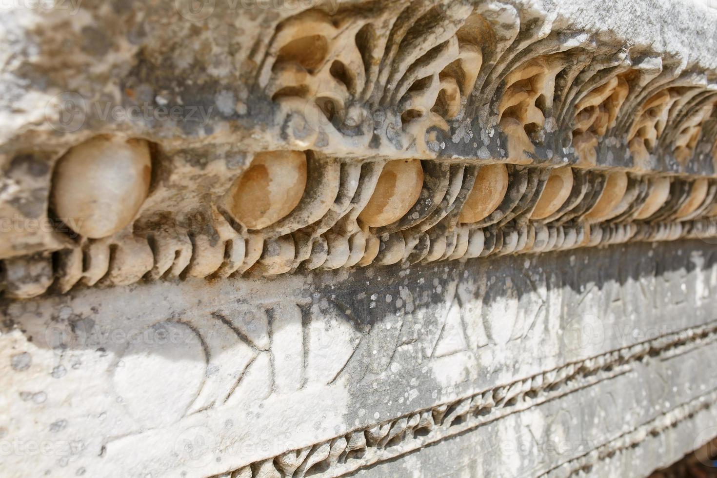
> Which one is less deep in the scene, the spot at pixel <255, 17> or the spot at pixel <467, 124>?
The spot at pixel <255, 17>.
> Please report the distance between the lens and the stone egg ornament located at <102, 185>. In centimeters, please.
42.9 cm.
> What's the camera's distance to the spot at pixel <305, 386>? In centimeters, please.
59.3 cm.
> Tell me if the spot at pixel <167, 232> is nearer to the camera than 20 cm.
No.
